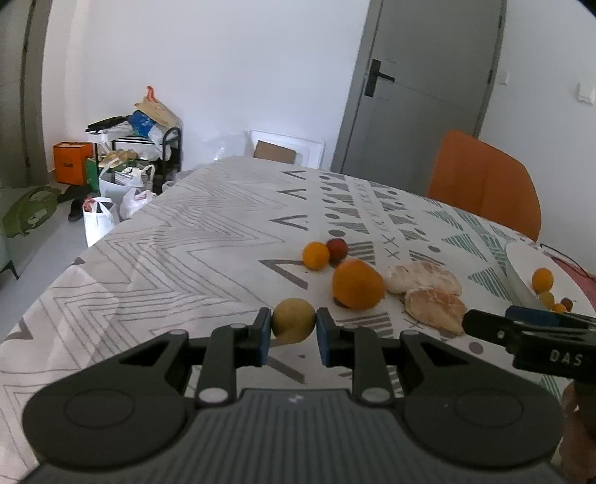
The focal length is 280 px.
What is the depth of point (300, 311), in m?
0.142
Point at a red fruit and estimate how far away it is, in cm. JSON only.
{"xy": [338, 247], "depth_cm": 25.7}
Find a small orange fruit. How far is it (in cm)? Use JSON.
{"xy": [315, 254], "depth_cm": 24.4}
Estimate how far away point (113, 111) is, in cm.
152.6
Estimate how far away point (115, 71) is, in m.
1.362
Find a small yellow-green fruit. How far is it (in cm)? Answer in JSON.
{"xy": [294, 316], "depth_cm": 13.9}
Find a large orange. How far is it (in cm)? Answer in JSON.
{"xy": [357, 285], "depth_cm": 20.3}
